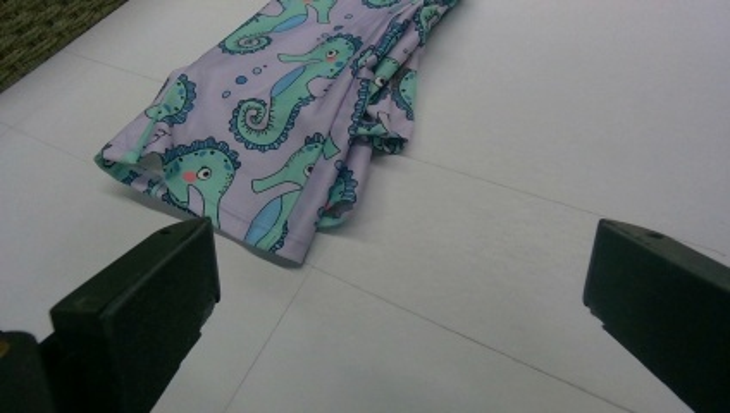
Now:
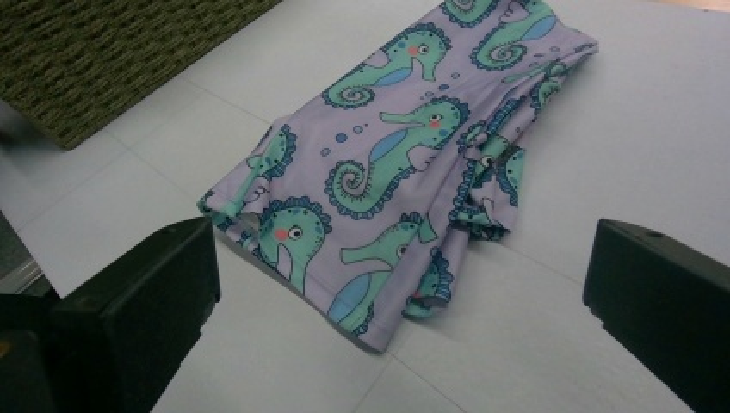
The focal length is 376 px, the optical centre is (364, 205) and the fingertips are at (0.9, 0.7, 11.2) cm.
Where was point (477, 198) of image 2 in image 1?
[373, 113]
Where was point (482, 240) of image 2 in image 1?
[385, 154]
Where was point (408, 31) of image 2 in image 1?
out of view
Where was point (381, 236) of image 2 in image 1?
[288, 161]
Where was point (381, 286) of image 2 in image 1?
[293, 205]
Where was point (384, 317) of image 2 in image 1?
[299, 230]
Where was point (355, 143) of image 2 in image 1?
[255, 83]
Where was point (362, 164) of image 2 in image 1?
[263, 100]
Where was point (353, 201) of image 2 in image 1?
[259, 136]
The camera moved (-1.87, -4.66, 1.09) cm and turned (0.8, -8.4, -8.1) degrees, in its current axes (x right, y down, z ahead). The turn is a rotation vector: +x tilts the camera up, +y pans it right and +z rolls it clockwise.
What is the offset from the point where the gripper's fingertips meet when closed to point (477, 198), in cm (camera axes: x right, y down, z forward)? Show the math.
In image 1: (373, 113)
Lens distortion: small
Without the rotation = (373, 113) rotated by (-0.8, 8.4, 8.1) degrees = (441, 123)
Disparity in y = 123 - 198 = -75 px
Pixels from centre = 123 - 205 = -82 px
Depth = (focal length * move down - pixels from centre * move ahead) / disparity = (376 * (-4.66) - (-82) * 1.09) / (-75) = (-1752.16 - (-89.38)) / (-75) = -1662.78 / (-75) = 22.2 cm
Right of the camera = (x - centre x) * depth / focal length = (477 - 364) * 22.2 / 376 = 6.7 cm
Down from the camera = (y - centre y) * depth / focal length = (198 - 205) * 22.2 / 376 = -0.4 cm
From the fingertips = (right, down, depth) - fingertips = (6.7, -0.4, 22.2) - (0.9, 0.7, 11.2) = (5.8, -1.1, 11.0) cm
If I closed now, would that point be between the fingertips? no
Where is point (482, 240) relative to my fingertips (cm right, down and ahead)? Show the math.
In image 1: (385, 154)
Lens distortion: small
Without the rotation = (385, 154) rotated by (-0.8, 8.4, 8.1) degrees = (448, 166)
Disparity in y = 166 - 240 = -74 px
Pixels from centre = 166 - 205 = -39 px
Depth = (focal length * move down - pixels from centre * move ahead) / disparity = (376 * (-4.66) - (-39) * 1.09) / (-74) = (-1752.16 - (-42.51)) / (-74) = -1709.65 / (-74) = 23.1 cm
Right of the camera = (x - centre x) * depth / focal length = (482 - 364) * 23.1 / 376 = 7.2 cm
Down from the camera = (y - centre y) * depth / focal length = (240 - 205) * 23.1 / 376 = 2.2 cm
From the fingertips = (right, down, depth) - fingertips = (7.2, 2.2, 23.1) - (0.9, 0.7, 11.2) = (6.3, 1.5, 11.9) cm
If I closed now, would that point be between the fingertips? no
